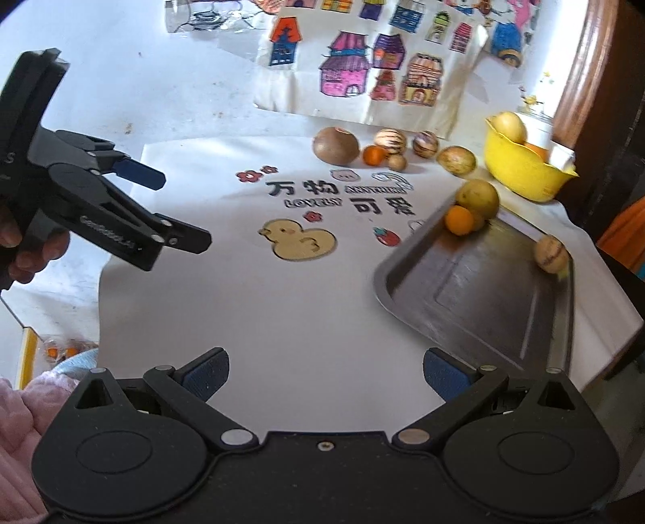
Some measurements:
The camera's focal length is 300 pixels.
Q1. From where this photo was taken, how far away is the small brown nut-like fruit at (397,162), in centimeters? No need to be exact.
A1. 41 centimetres

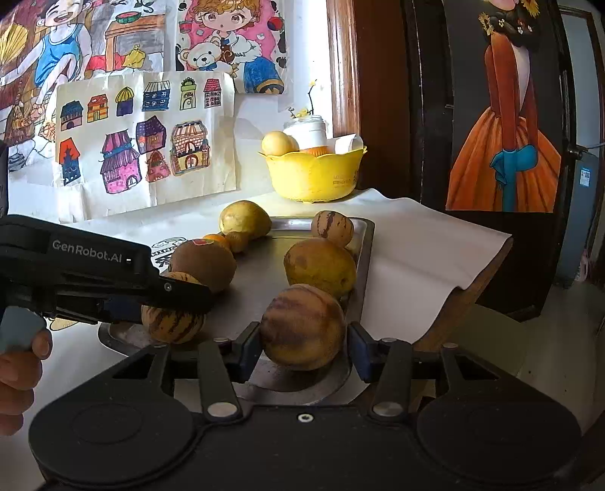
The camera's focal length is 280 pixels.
Q2. From where this photo was taken, how far away is the orange gown at (475,166), in centimeters? No need to be exact.
A2. 72 centimetres

